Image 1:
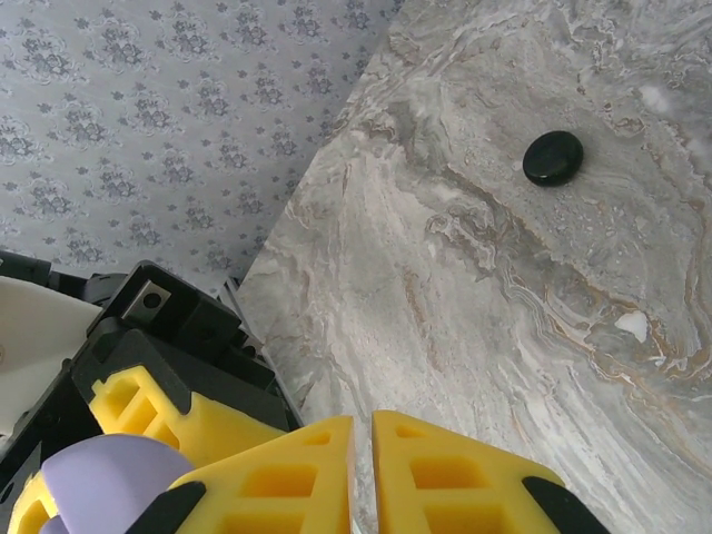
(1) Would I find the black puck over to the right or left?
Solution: right
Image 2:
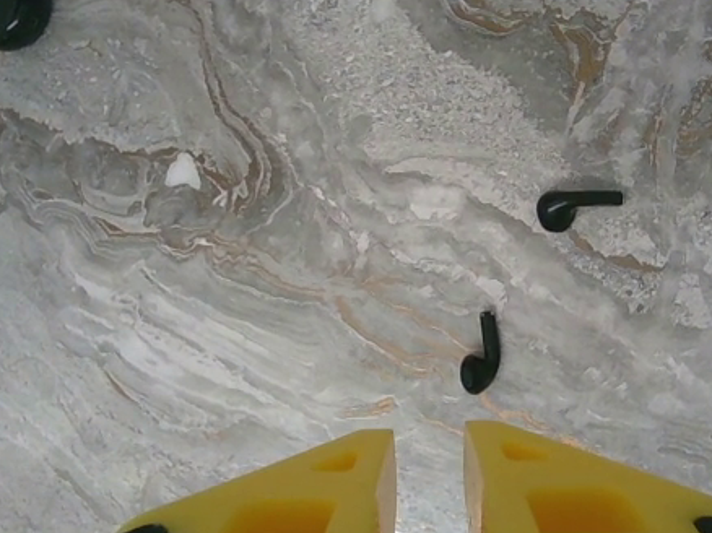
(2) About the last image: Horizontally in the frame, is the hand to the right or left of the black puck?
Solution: right
